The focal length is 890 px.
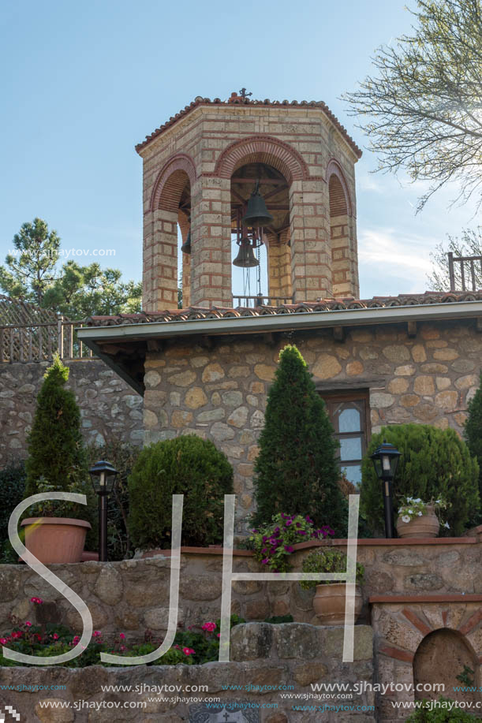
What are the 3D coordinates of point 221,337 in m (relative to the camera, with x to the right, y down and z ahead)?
(-0.23, -0.27, 10.27)

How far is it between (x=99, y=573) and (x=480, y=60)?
8.28 m

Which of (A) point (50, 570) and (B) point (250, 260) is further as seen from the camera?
(B) point (250, 260)

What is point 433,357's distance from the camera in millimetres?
9977

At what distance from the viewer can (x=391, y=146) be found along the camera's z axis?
40.2 ft

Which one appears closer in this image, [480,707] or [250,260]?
[480,707]

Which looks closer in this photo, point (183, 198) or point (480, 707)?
point (480, 707)

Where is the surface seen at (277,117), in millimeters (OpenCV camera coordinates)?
(619, -4169, 15117)

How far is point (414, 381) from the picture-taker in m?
9.91

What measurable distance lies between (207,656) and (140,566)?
1048 millimetres

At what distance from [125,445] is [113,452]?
1.00 meters

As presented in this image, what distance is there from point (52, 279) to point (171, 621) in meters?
18.6

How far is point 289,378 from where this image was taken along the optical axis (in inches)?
335

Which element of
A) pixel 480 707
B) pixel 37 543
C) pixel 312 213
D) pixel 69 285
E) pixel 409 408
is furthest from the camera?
pixel 69 285

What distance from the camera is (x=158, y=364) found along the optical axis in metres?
10.4

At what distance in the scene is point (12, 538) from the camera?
822cm

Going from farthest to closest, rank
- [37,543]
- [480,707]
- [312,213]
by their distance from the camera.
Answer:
[312,213]
[37,543]
[480,707]

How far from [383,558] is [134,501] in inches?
95.8

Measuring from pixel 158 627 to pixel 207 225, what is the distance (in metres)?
8.22

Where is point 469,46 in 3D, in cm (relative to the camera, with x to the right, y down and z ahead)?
(300, -413, 1163)

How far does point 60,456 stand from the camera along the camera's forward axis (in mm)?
8898

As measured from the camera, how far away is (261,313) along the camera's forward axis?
9.88m

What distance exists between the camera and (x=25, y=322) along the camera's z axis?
56.5 feet
